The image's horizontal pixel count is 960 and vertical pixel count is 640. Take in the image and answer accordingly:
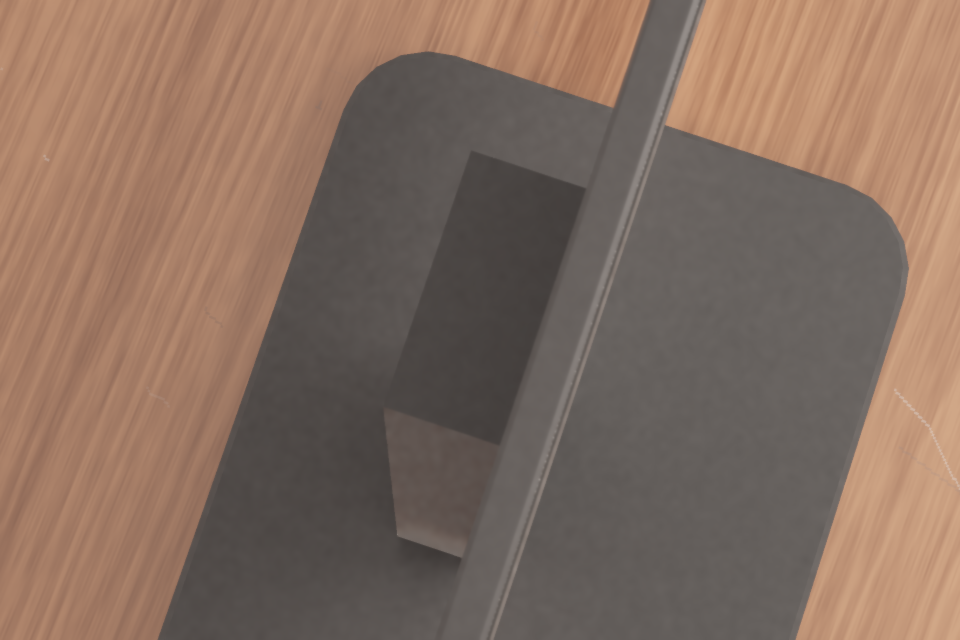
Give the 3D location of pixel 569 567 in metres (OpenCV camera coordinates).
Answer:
(0.025, 0.070, 0.903)

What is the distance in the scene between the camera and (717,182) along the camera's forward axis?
922mm

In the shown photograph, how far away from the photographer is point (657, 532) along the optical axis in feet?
2.970

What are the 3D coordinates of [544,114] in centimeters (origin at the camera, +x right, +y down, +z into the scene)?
(1.9, -5.9, 92.4)

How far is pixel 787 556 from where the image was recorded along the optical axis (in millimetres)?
905

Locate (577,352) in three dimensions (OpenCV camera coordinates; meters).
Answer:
(0.016, 0.005, 0.533)

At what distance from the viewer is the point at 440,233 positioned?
91.8 centimetres

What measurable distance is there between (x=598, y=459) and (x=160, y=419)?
12.6 centimetres

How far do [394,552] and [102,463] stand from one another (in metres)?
0.088

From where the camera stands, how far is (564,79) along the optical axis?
936 millimetres

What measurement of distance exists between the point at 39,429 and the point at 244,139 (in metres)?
0.103

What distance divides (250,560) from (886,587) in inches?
7.12

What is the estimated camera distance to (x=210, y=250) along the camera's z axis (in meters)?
0.926

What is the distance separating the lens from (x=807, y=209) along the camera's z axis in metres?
0.921

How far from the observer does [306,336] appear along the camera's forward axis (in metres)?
0.913

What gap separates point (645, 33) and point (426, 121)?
1.262ft

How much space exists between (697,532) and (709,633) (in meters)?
0.029

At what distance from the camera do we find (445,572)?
2.961 ft
